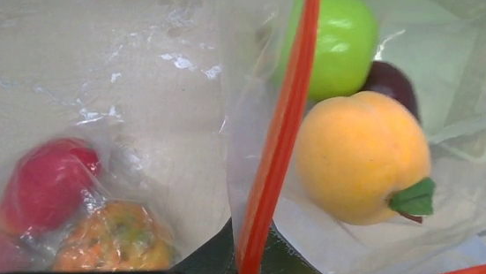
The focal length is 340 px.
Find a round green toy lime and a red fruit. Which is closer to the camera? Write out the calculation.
Round green toy lime: pixel (348, 32), depth ≈ 20.9 cm
Red fruit: pixel (42, 195), depth ≈ 28.0 cm
Compare the depths: 20.9 < 28.0
Closer: round green toy lime
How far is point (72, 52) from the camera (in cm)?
36.4
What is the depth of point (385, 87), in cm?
22.8
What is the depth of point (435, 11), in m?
0.446
